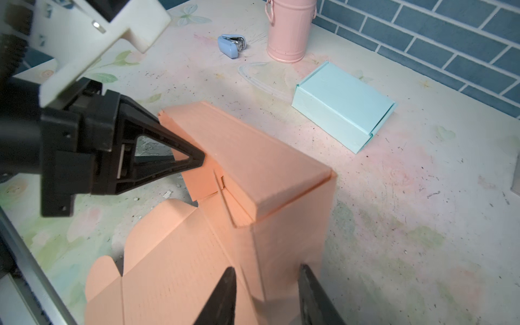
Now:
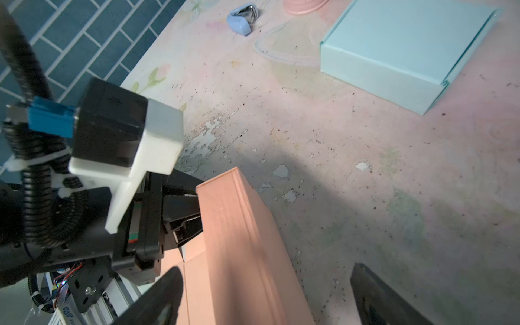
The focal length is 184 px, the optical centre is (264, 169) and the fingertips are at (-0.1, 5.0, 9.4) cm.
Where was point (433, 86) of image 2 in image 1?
[364, 135]
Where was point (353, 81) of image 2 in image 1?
[314, 120]
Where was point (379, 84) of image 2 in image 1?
[331, 126]
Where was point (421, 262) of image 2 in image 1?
[352, 253]
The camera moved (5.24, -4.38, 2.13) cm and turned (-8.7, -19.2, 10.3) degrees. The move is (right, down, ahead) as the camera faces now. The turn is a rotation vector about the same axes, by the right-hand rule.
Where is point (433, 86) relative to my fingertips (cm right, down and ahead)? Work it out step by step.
Match in image 1: (364, 135)
Lens distortion: small
Corrected for the turn = (364, 135) rotated by (8.7, 19.2, -10.3) degrees = (461, 58)
Shift in x = 461 − 433 = 28 px
Pixels from centre = 461 − 264 = 197 px
Depth = (focal length × move right − pixels from centre × move ahead) / shift = (184 × 5.24 − 197 × 2.13) / 28 = (964.16 − 419.61) / 28 = 544.55 / 28 = 19.4 cm
Right of the camera ≈ 17.9 cm
Down from the camera ≈ -8.3 cm
From the fingertips = (right, down, depth) − fingertips = (17.9, -8.3, 19.4) − (-0.1, 5.0, 9.4) = (18.0, -13.3, 10.0) cm
Would the fingertips close on that exact spot? no
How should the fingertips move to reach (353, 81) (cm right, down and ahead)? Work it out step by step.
Match in image 1: (314, 120)
Lens distortion: small
Corrected for the turn = (314, 120) rotated by (8.7, 19.2, -10.3) degrees = (380, 61)
Shift in x = 380 − 353 = 27 px
Pixels from centre = 380 − 264 = 116 px
Depth = (focal length × move right − pixels from centre × move ahead) / shift = (184 × 5.24 − 116 × 2.13) / 27 = (964.16 − 247.08) / 27 = 717.08 / 27 = 26.6 cm
Right of the camera ≈ 12.9 cm
Down from the camera ≈ -12.0 cm
From the fingertips = (right, down, depth) − fingertips = (12.9, -12.0, 26.6) − (-0.1, 5.0, 9.4) = (13.0, -17.0, 17.2) cm
Would the fingertips close on that exact spot? no
